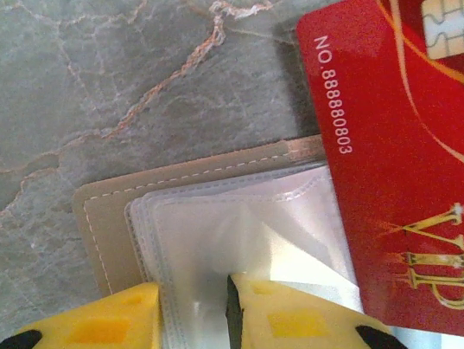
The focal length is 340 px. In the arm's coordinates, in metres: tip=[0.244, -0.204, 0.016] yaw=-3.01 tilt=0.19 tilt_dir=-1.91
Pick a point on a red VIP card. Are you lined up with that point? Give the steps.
Red VIP card: pixel (388, 52)
Where the gripper would land: (196, 284)
Error right in the image ≈ 0.038 m
Error up in the image ≈ 0.061 m
Image right, in the arm's axes = (cos(yaw), sin(yaw)) = (cos(-3.01), sin(-3.01)) = (-0.991, -0.131)
Image up, in the arm's axes = (-sin(yaw), cos(yaw)) = (0.131, -0.991)
Move = error right · image right + error up · image up = 0.038 · (-0.991, -0.131) + 0.061 · (0.131, -0.991) = (-0.030, -0.065) m
New position = tip + move = (0.244, -0.204) + (-0.030, -0.065) = (0.214, -0.269) m
Length of the move = √((-0.030)² + (-0.065)²) = 0.072 m
Lined up (within 0.02 m)? 0.072 ≥ 0.02, so no
